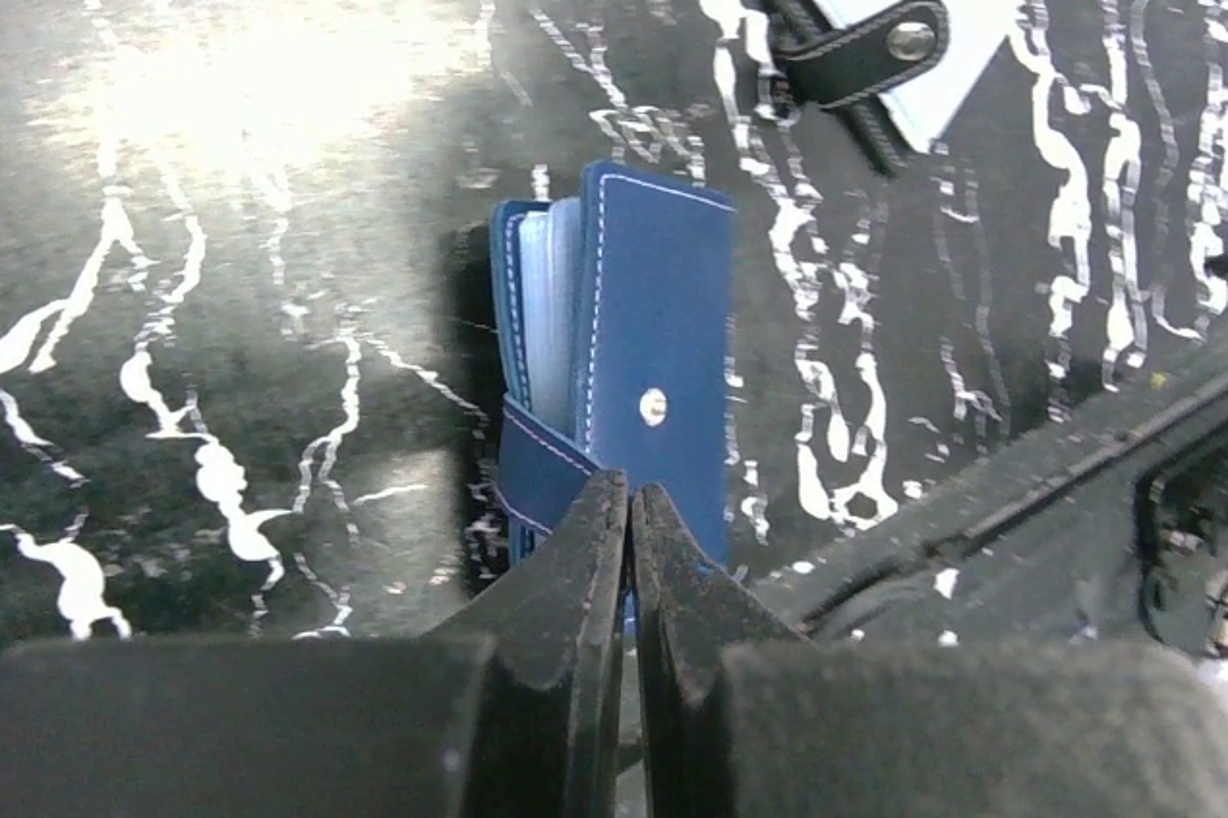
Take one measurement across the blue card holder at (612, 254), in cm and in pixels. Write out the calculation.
Real size ~ 5.4 cm
Opposite edges: (502, 359), (724, 361)
Apparent size = sqrt((724 - 502)**2 + (361 - 359)**2) = 222 px
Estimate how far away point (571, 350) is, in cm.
17.9
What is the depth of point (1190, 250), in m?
0.377
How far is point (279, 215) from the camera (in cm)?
18.4
